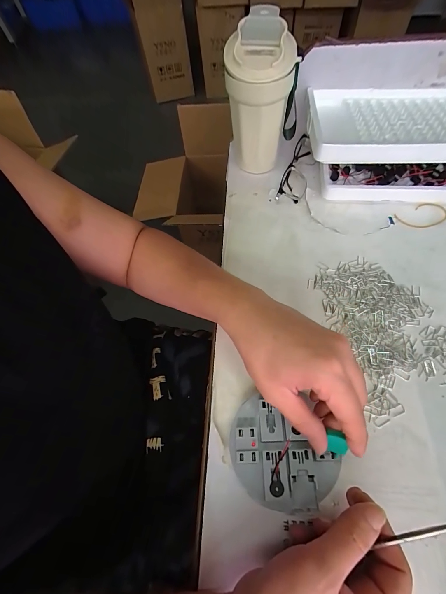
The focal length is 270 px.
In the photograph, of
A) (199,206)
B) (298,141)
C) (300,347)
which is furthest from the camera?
(199,206)

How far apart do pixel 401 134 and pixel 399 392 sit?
334 mm

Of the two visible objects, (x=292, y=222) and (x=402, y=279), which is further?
(x=292, y=222)

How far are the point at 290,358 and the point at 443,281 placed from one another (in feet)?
0.91

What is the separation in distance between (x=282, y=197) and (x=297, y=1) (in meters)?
1.86

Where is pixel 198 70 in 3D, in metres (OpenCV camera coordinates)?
(-0.138, -1.339, 1.695)

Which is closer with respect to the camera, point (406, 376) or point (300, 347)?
point (300, 347)

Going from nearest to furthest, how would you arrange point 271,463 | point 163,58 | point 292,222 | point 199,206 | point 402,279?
point 271,463 → point 402,279 → point 292,222 → point 199,206 → point 163,58

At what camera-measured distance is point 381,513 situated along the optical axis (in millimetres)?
181

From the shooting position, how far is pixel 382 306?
32.7 cm

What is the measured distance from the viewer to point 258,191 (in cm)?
44.2

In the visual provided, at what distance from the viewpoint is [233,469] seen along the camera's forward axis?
25.8 cm

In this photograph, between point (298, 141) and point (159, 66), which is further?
point (159, 66)

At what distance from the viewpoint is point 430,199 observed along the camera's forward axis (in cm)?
39.6

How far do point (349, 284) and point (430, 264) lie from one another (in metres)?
0.11

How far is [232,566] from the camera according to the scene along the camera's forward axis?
0.22 metres

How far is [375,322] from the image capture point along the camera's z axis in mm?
317

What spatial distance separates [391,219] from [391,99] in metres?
0.19

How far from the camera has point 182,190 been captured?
3.421 feet

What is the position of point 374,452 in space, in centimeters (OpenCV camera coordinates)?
(14.7, 15.1, 25.4)

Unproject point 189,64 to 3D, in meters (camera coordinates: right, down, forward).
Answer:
(-0.192, -1.357, 1.676)

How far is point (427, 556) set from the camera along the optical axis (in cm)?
21.4
